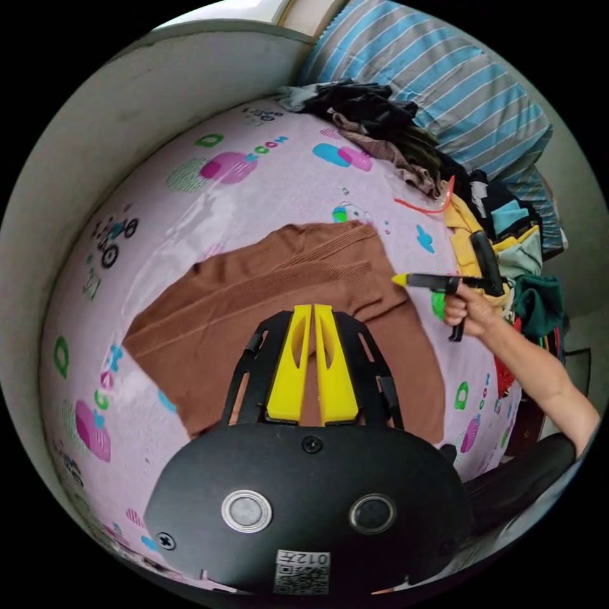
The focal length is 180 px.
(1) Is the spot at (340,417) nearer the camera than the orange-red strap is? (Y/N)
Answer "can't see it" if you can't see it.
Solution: Y
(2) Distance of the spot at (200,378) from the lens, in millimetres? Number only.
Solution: 235
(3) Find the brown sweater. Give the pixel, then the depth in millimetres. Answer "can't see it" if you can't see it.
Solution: (273,304), 289 mm
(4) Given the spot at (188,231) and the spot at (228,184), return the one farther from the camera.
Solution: spot at (228,184)
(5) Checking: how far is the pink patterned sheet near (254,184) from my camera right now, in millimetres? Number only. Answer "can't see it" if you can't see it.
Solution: 339
